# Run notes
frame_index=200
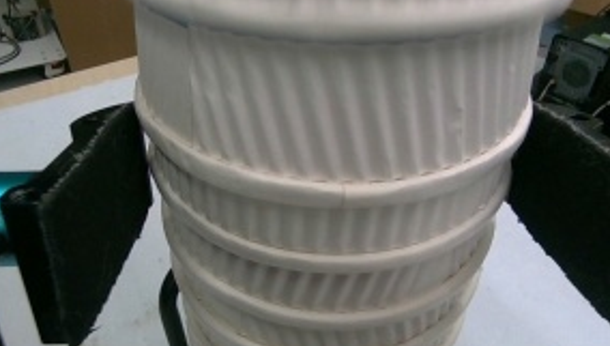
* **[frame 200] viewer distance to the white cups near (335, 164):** 0.061 metres.
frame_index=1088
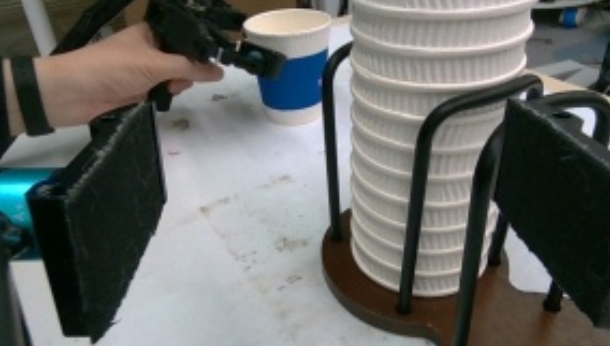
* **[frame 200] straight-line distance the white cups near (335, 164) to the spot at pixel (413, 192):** 0.012 metres.
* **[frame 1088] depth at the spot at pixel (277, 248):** 0.304 metres.
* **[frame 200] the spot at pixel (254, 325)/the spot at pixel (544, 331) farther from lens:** The spot at pixel (544, 331).
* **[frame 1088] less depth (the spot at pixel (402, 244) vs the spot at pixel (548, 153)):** The spot at pixel (548, 153).
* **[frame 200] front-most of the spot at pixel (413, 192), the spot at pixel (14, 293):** The spot at pixel (413, 192).
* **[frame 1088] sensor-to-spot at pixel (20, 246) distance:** 0.076 metres.
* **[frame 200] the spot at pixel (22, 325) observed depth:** 0.278 metres.
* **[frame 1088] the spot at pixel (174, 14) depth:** 0.366 metres.
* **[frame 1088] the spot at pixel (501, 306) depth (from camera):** 0.245 metres.
